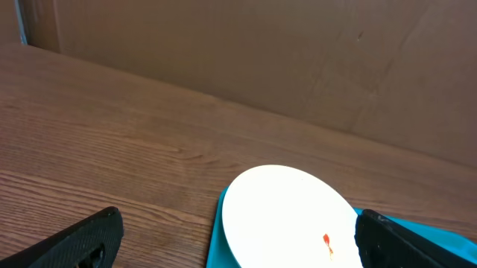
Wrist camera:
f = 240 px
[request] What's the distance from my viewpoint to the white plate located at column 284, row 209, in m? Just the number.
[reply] 0.329
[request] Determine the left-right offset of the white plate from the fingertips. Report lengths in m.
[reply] right by 0.061
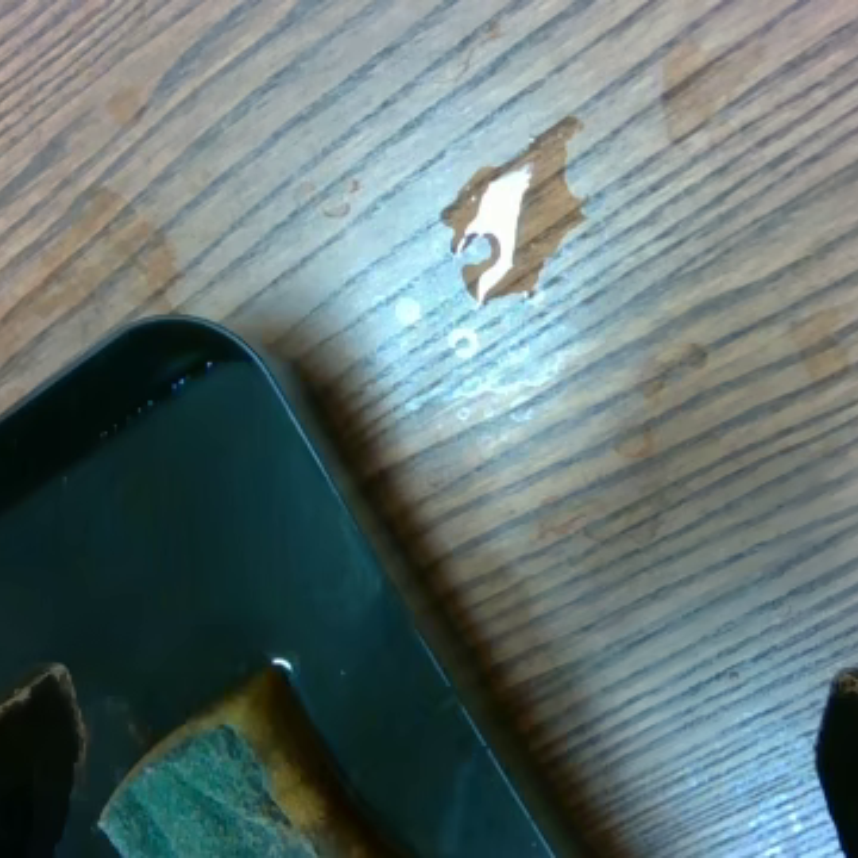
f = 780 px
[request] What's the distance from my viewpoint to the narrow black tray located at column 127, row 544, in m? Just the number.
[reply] 0.214
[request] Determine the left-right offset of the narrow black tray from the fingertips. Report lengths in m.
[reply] left by 0.089
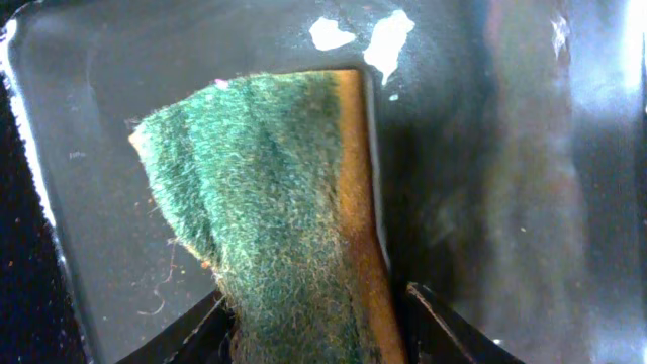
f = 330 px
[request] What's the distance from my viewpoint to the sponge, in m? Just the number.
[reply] 0.079
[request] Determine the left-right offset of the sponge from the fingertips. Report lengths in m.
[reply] left by 0.016
